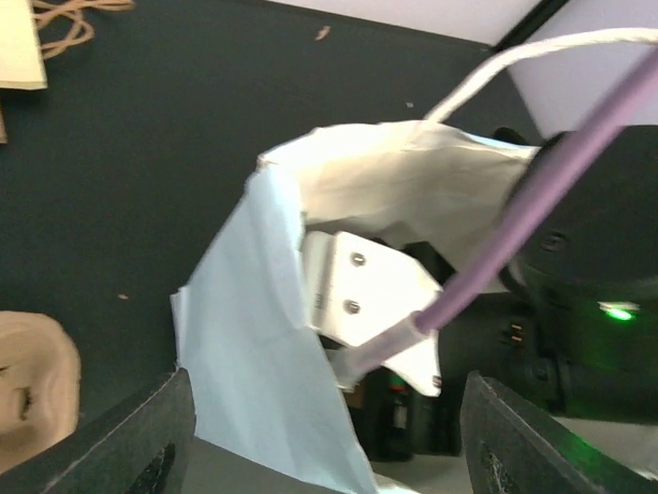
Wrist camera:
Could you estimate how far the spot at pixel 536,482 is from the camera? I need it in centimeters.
Roughly 6.3 centimeters.
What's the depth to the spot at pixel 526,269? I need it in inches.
Roughly 4.8 inches.
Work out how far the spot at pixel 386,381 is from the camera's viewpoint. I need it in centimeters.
Roughly 19.2 centimeters.
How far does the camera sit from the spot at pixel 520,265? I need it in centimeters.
Roughly 12.5 centimeters.
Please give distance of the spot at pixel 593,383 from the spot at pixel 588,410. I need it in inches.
Roughly 0.5 inches.
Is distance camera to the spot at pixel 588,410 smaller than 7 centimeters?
No.
